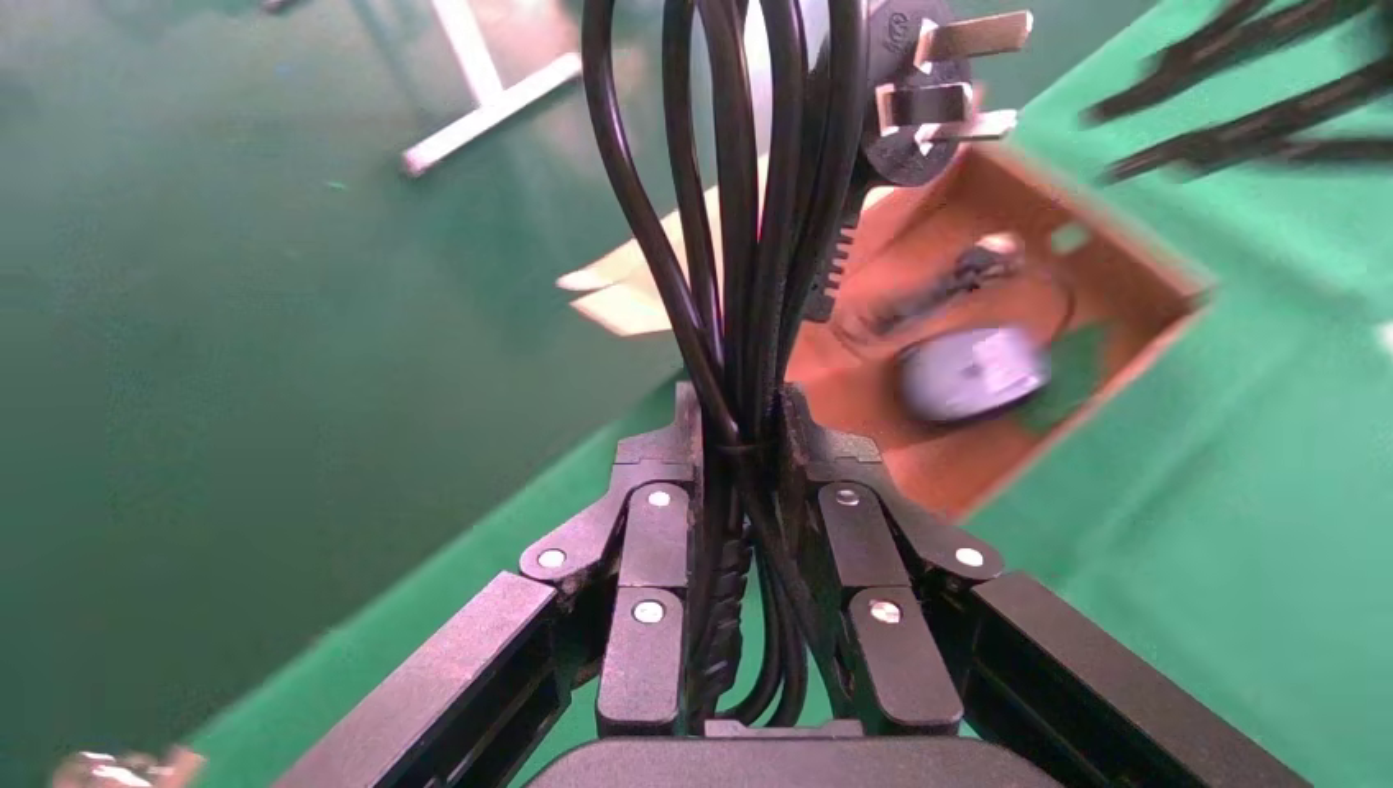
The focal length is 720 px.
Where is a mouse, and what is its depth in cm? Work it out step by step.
Location: (974, 370)
Endpoints: (899, 388), (1047, 358)
Size in pixels = sqrt((1047 - 899)^2 + (388 - 358)^2) = 151 px
Real size ≈ 9.4 cm
Depth = focal length * real size / size in pixels = 720 * 9.4 / 151 = 44.8 cm
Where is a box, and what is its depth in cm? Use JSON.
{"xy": [994, 196], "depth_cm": 51.8}
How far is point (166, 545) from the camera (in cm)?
53.2
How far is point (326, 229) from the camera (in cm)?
63.6
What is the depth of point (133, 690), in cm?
48.9
